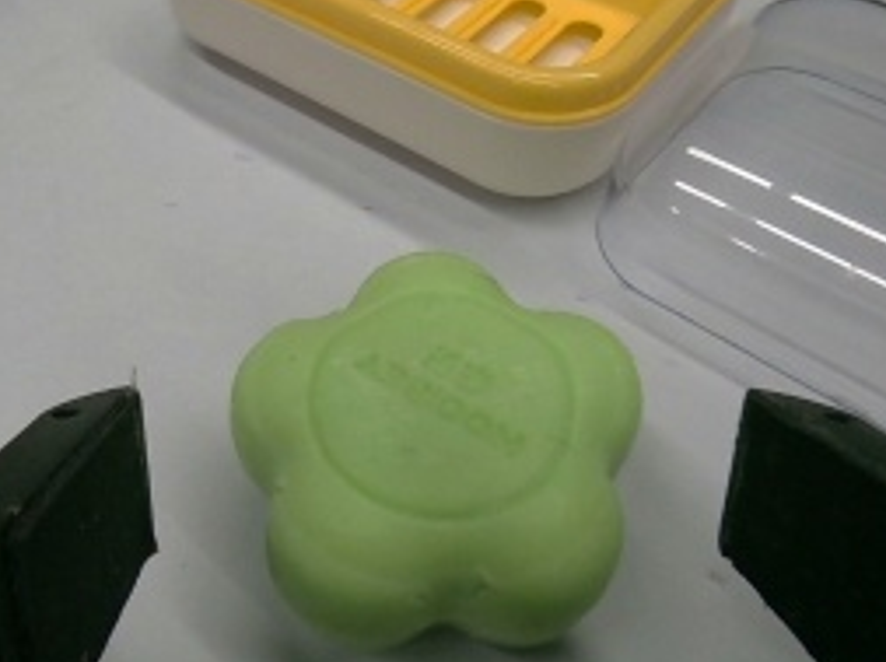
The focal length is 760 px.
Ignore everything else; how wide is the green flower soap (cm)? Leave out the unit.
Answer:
5.8
